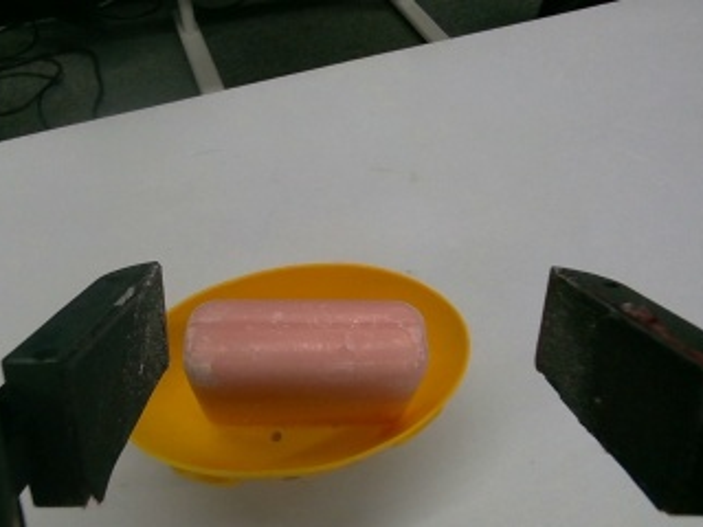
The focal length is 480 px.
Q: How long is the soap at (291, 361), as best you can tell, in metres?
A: 0.075 metres
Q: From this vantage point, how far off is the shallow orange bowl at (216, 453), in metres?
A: 0.175 metres
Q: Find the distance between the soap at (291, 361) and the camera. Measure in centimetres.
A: 14.5 centimetres
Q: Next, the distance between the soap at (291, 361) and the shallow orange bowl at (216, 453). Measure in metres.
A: 0.058 metres
